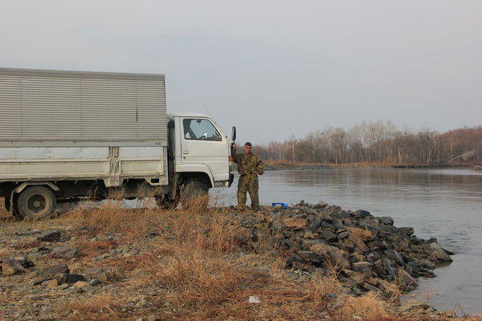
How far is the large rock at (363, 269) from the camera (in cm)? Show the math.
Opposite edges: (351, 267), (372, 267)
Physical size ≈ 36.1 cm
Apparent size = 372 − 351 = 21 px
Focal length ≈ 430 px
Depth = focal length × physical size ÷ apparent size = 430 × 36.1 ÷ 21 = 739.2 cm
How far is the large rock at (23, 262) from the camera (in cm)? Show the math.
Opposite edges: (13, 258), (35, 266)
Physical size ≈ 32.7 cm
Apparent size = √((35 − 13)² + (266 − 258)²) = 23 px
Depth = focal length × physical size ÷ apparent size = 430 × 32.7 ÷ 23 = 611.3 cm
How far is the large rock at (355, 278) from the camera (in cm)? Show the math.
Opposite edges: (343, 271), (365, 279)
Physical size ≈ 37.4 cm
Apparent size = √((365 − 343)² + (279 − 271)²) = 23 px
Depth = focal length × physical size ÷ apparent size = 430 × 37.4 ÷ 23 = 699.2 cm
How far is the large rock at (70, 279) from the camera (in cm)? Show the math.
Opposite edges: (55, 279), (85, 277)
Physical size ≈ 37.0 cm
Apparent size = √((85 − 55)² + (279 − 277)²) = 30 px
Depth = focal length × physical size ÷ apparent size = 430 × 37.0 ÷ 30 = 530.3 cm
